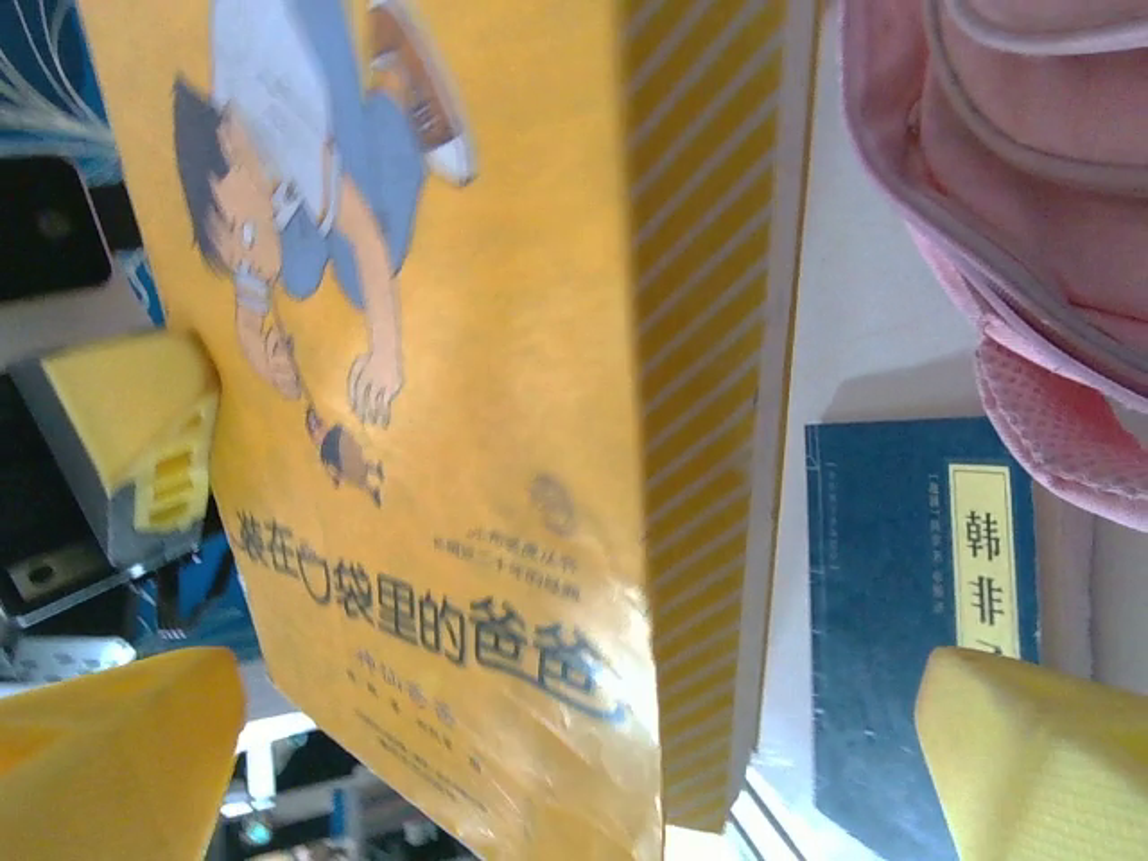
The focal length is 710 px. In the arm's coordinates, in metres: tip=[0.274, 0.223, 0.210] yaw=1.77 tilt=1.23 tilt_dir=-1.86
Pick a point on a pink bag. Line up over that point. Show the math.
Pink bag: pixel (998, 112)
Where the gripper would land: (609, 678)
Error right in the picture ≈ -0.049 m (measured in the arm's xy plane; from this camera angle, the point appears right of the landing spot)
Error up in the picture ≈ 0.120 m
Picture right, in the arm's axes = (cos(yaw), sin(yaw)) = (cos(1.77), sin(1.77)) = (-0.198, 0.980)
Picture up, in the arm's axes = (-sin(yaw), cos(yaw)) = (-0.980, -0.198)
Move = error right · picture right + error up · picture up = -0.049 · (-0.198, 0.980) + 0.120 · (-0.980, -0.198) = (-0.108, -0.072) m
Target = tip + move = (0.274, 0.223) + (-0.108, -0.072) = (0.166, 0.151) m
Distance to move = √((-0.108)² + (-0.072)²) = 0.130 m
Lined up before moving (within 0.02 m)? 0.130 ≥ 0.02, so no
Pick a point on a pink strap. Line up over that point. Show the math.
Pink strap: pixel (1053, 422)
Where the gripper would land: (609, 678)
Error right in the picture ≈ -0.034 m (measured in the arm's xy plane; from this camera angle, the point appears right of the landing spot)
Error up in the picture ≈ 0.035 m
Picture right, in the arm's axes = (cos(yaw), sin(yaw)) = (cos(1.77), sin(1.77)) = (-0.198, 0.980)
Picture up, in the arm's axes = (-sin(yaw), cos(yaw)) = (-0.980, -0.198)
Move = error right · picture right + error up · picture up = -0.034 · (-0.198, 0.980) + 0.035 · (-0.980, -0.198) = (-0.028, -0.040) m
Target = tip + move = (0.274, 0.223) + (-0.028, -0.040) = (0.246, 0.183) m
Distance to move = √((-0.028)² + (-0.040)²) = 0.049 m
Lined up before moving (within 0.02 m)? 0.049 ≥ 0.02, so no
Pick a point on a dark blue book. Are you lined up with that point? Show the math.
Dark blue book: pixel (922, 542)
Where the gripper would land: (609, 678)
Error right in the picture ≈ -0.114 m (measured in the arm's xy plane; from this camera angle, the point appears right of the landing spot)
Error up in the picture ≈ -0.011 m (measured in the arm's xy plane; from this camera angle, the point appears above the landing spot)
Picture right, in the arm's axes = (cos(yaw), sin(yaw)) = (cos(1.77), sin(1.77)) = (-0.198, 0.980)
Picture up, in the arm's axes = (-sin(yaw), cos(yaw)) = (-0.980, -0.198)
Move = error right · picture right + error up · picture up = -0.114 · (-0.198, 0.980) + (-0.011) · (-0.980, -0.198) = (0.033, -0.110) m
Target = tip + move = (0.274, 0.223) + (0.033, -0.110) = (0.307, 0.113) m
Distance to move = √(0.033² + (-0.110)²) = 0.115 m
Lined up (within 0.02 m)? 0.115 ≥ 0.02, so no
